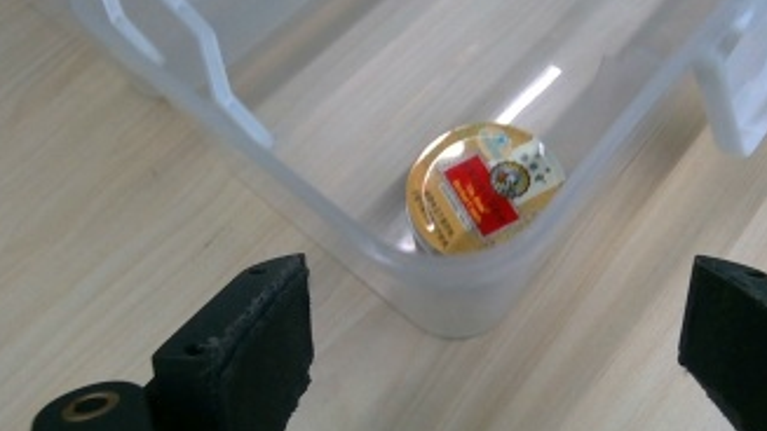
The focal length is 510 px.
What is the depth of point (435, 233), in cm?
21.6
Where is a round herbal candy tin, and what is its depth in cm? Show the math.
Position in the image: (484, 176)
Opposite edges: (419, 243), (529, 134)
Apparent span = √((529 - 419)² + (243 - 134)²) = 155 px
Real span ≈ 7.1 cm
Depth = focal length · real span / apparent span = 510 · 7.1 / 155 = 23.4 cm
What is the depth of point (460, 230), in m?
0.216
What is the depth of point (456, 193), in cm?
22.2
